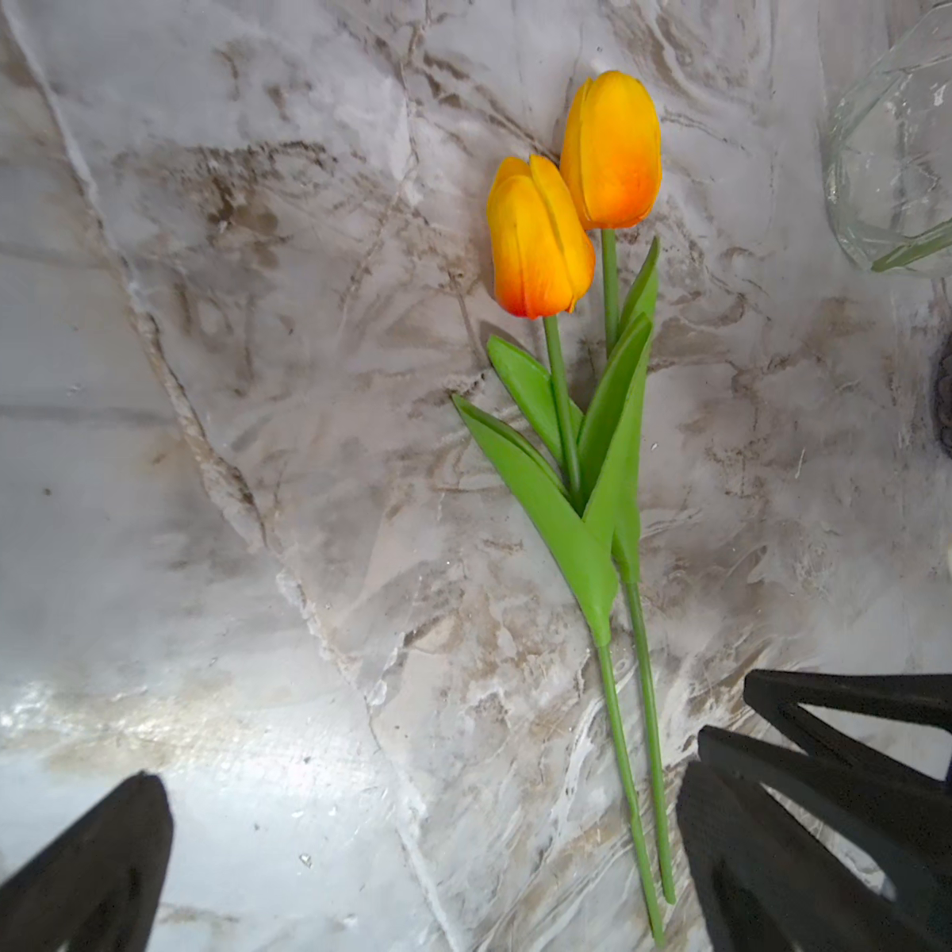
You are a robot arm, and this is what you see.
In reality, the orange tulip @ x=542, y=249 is 1.2 inches wide.
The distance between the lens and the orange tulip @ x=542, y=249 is 6.5 inches.
